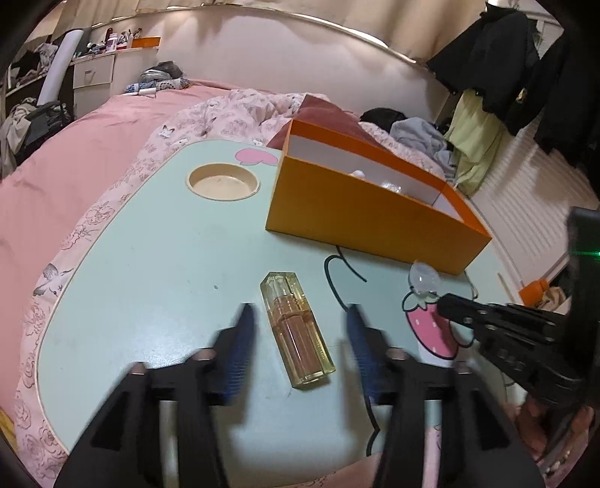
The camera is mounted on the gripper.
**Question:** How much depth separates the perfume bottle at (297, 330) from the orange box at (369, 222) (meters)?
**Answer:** approximately 0.063 meters

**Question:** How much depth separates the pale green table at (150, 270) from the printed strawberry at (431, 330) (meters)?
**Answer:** approximately 0.036 meters

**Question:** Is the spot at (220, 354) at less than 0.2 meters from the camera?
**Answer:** yes

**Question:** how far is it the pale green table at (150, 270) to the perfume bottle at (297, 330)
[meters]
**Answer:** approximately 0.102 meters

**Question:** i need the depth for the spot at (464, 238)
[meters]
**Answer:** approximately 0.189 meters

